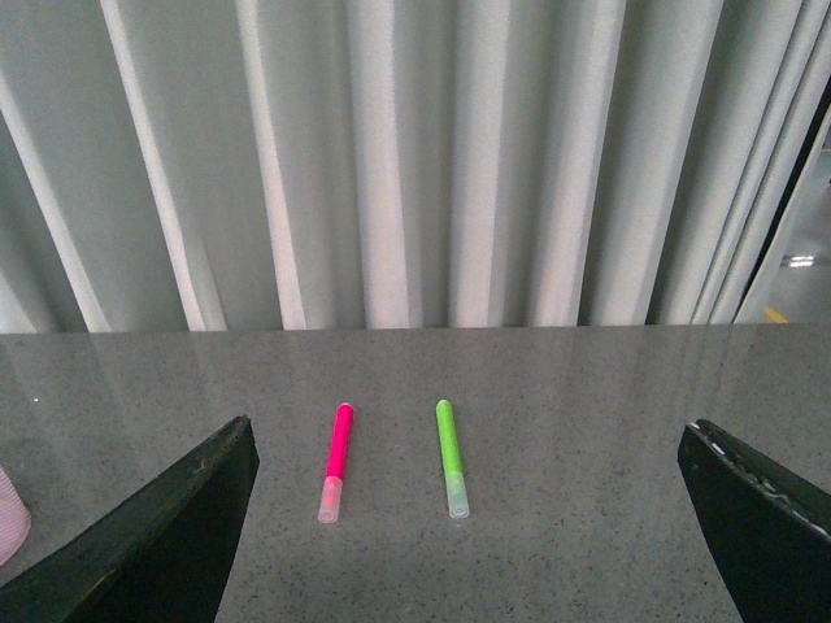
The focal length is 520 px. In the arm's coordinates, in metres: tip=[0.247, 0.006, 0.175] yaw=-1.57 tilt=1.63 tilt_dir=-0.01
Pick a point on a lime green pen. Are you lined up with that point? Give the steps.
Lime green pen: pixel (455, 479)
Spot straight below the gripper: below the picture
Gap right in the picture ≈ 0.018 m
Gap up in the picture ≈ 0.247 m
Picture right, in the arm's axes = (cos(yaw), sin(yaw)) = (cos(-1.57), sin(-1.57)) = (0.001, -1.000)
Picture up, in the arm's axes = (-sin(yaw), cos(yaw)) = (1.000, 0.001)
Move = gap right * picture right + gap up * picture up = 0.018 * (0.001, -1.000) + 0.247 * (1.000, 0.001) = (0.247, -0.018) m
Target = tip + move = (0.247, 0.006) + (0.247, -0.018) = (0.494, -0.012) m
Distance to move = sqrt(0.247^2 + (-0.018)^2) = 0.248 m
Lined up (within 0.02 m)? 0.248 >= 0.02, so no
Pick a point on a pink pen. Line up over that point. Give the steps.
Pink pen: pixel (333, 486)
Spot straight below the gripper: below the picture
Gap right in the picture ≈ -0.084 m
Gap up in the picture ≈ 0.241 m
Picture right, in the arm's axes = (cos(yaw), sin(yaw)) = (cos(-1.57), sin(-1.57)) = (0.001, -1.000)
Picture up, in the arm's axes = (-sin(yaw), cos(yaw)) = (1.000, 0.001)
Move = gap right * picture right + gap up * picture up = -0.084 * (0.001, -1.000) + 0.241 * (1.000, 0.001) = (0.241, 0.084) m
Target = tip + move = (0.247, 0.006) + (0.241, 0.084) = (0.488, 0.090) m
Distance to move = sqrt(0.241^2 + 0.084^2) = 0.255 m
Lined up before the move (within 0.02 m)? 0.255 >= 0.02, so no
